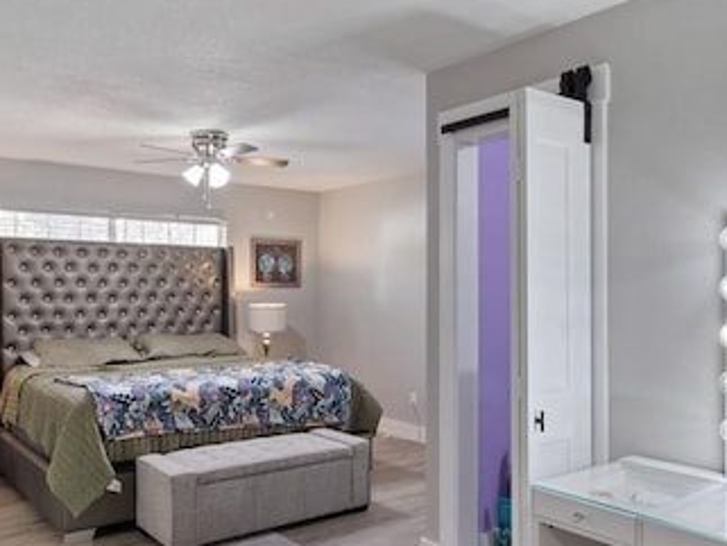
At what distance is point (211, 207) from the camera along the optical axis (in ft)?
21.1

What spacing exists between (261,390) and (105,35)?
2248 millimetres

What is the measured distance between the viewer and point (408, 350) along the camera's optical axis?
6117 millimetres

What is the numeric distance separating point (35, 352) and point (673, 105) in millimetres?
4535

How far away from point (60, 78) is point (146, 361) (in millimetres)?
2501

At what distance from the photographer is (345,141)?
479cm

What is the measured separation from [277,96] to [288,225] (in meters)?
3.32

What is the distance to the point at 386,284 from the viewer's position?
6347 millimetres

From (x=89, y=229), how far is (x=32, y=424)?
6.94 feet

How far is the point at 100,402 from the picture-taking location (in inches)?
144

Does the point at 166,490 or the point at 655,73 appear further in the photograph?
the point at 166,490

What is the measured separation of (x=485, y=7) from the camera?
8.43ft

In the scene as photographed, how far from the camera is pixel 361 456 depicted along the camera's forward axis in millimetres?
4069

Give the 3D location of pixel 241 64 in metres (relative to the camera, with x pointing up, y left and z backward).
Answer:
(0.94, 0.56, -3.17)

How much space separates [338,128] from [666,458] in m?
2.84

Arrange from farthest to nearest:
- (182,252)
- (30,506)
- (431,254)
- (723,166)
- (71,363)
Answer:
(182,252) → (71,363) → (30,506) → (431,254) → (723,166)

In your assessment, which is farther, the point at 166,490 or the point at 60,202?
the point at 60,202

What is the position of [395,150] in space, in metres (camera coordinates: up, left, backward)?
(0.89, -0.23, -5.09)

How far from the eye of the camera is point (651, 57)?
2470 millimetres

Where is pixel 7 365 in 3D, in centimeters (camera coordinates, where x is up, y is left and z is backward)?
(-70, 265, -506)

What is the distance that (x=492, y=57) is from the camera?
9.91 ft

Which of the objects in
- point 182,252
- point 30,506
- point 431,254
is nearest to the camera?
point 431,254

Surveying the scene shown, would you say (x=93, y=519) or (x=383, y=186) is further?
(x=383, y=186)
